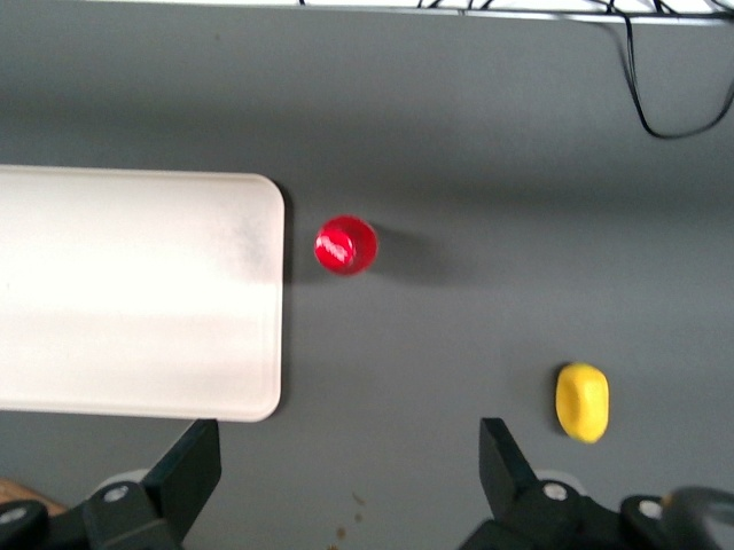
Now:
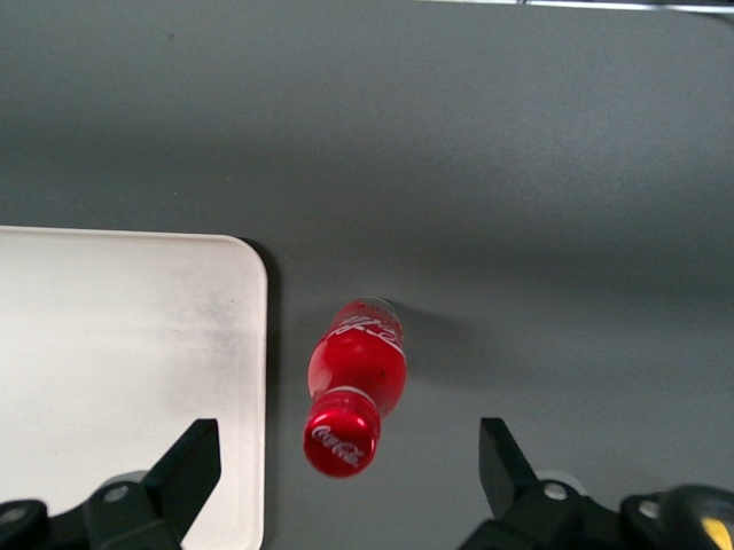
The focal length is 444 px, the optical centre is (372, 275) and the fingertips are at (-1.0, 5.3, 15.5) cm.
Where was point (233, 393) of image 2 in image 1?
[259, 289]
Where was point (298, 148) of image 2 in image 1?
[306, 114]
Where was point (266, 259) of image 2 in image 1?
[283, 193]
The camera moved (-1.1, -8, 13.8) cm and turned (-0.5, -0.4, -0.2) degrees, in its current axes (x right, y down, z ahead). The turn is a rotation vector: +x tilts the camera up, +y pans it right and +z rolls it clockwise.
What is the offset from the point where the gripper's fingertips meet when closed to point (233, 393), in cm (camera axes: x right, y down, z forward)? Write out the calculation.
Same point in image 1: (259, 289)
Lens distortion: small
With the camera's turn undone = (259, 289) rotated by (0.5, 0.4, 0.2) degrees = (262, 285)
Parallax in y = 285 - 393 = -108 px
Pixels from centre = 285 - 275 = 10 px
Depth = (focal length * move down - pixels from centre * move ahead) / parallax = (444 * (-8) - 10 * 13.8) / (-108) = (-3552 - 138) / (-108) = -3690 / (-108) = 34.2 cm
Right of the camera = (x - centre x) * depth / focal length = (233 - 372) * 34.2 / 444 = -10.7 cm
Down from the camera = (y - centre y) * depth / focal length = (393 - 275) * 34.2 / 444 = 9.1 cm
From the fingertips = (right, down, depth) - fingertips = (-10.7, 9.1, 34.2) - (-1.0, 5.3, 15.5) = (-9.7, 3.8, 18.7) cm
Between the fingers? no
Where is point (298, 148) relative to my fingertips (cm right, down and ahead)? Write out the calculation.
Same point in image 1: (306, 114)
Lens distortion: small
With the camera's turn undone = (306, 114) rotated by (0.5, 0.4, 0.2) degrees = (310, 110)
Parallax in y = 110 - 148 = -38 px
Pixels from centre = 110 - 275 = -165 px
Depth = (focal length * move down - pixels from centre * move ahead) / parallax = (444 * (-8) - (-165) * 13.8) / (-38) = (-3552 - (-2277)) / (-38) = -1275 / (-38) = 33.6 cm
Right of the camera = (x - centre x) * depth / focal length = (298 - 372) * 33.6 / 444 = -5.6 cm
Down from the camera = (y - centre y) * depth / focal length = (148 - 275) * 33.6 / 444 = -9.6 cm
From the fingertips = (right, down, depth) - fingertips = (-5.6, -9.6, 33.6) - (-1.0, 5.3, 15.5) = (-4.6, -14.9, 18.1) cm
Between the fingers? no
